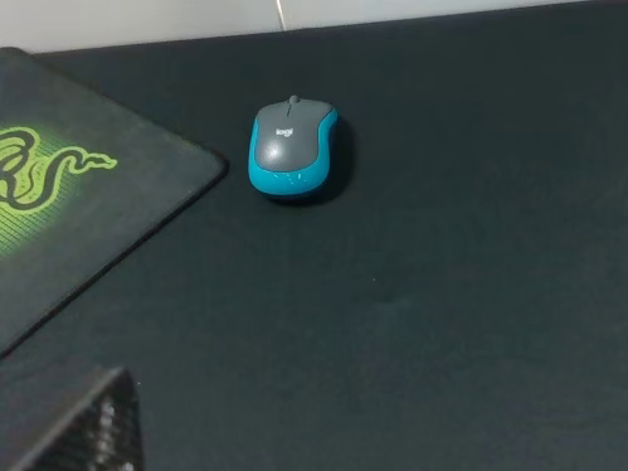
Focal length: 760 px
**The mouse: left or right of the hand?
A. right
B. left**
B.

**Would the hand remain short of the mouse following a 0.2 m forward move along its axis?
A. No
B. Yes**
B.

